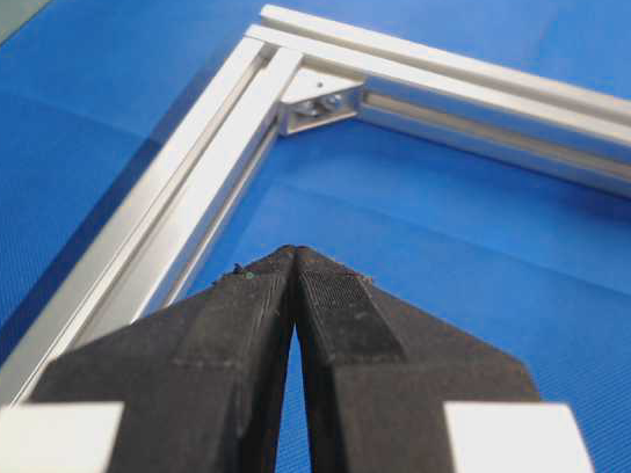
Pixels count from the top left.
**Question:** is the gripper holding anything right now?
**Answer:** No, the fingers look closed together with nothing held between them.

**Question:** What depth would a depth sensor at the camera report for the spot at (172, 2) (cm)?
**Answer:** Around 39.9 cm.

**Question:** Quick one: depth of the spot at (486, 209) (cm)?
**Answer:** Around 31.9 cm.

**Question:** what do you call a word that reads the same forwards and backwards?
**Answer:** It's called a palindrome.

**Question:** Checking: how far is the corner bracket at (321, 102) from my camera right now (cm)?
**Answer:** Around 33.0 cm.

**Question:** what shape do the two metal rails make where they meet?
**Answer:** They meet at a corner, forming an L shape.

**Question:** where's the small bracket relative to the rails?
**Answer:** In the inside corner between them.

